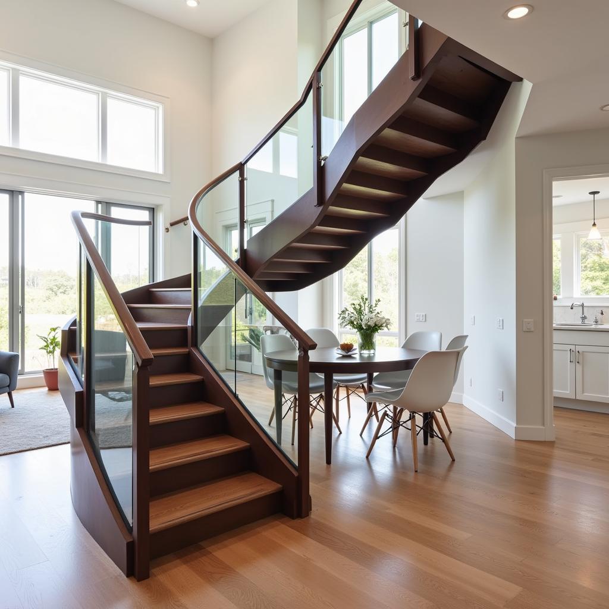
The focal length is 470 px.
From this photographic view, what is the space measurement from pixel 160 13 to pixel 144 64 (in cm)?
92

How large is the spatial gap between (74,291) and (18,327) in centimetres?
91

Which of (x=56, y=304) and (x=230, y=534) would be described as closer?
(x=230, y=534)

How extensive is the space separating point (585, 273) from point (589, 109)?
332 centimetres

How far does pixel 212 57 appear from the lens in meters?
8.84

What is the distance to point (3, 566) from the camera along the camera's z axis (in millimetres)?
2234

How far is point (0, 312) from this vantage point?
6676mm

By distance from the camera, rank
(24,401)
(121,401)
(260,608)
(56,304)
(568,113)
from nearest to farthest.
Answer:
(260,608) < (121,401) < (568,113) < (24,401) < (56,304)

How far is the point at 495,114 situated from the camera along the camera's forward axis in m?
4.05

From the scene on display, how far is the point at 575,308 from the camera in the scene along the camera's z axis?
632 centimetres

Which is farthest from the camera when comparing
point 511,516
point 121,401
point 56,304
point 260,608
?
point 56,304

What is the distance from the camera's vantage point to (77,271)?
3.17 metres

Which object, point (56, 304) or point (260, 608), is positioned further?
point (56, 304)

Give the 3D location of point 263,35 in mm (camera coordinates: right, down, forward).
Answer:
(-678, -4402, 7750)

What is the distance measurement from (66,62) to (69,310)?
3.69m

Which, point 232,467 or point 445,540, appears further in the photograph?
point 232,467

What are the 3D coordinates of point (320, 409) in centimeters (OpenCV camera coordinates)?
(16, 104, 469)

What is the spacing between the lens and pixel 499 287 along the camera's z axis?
15.1 ft

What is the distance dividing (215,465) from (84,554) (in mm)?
780

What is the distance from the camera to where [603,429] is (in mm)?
4570

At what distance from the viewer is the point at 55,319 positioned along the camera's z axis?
281 inches

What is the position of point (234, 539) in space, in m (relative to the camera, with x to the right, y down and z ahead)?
(-0.36, 1.22, 2.46)

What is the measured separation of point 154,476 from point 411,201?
3.59 meters
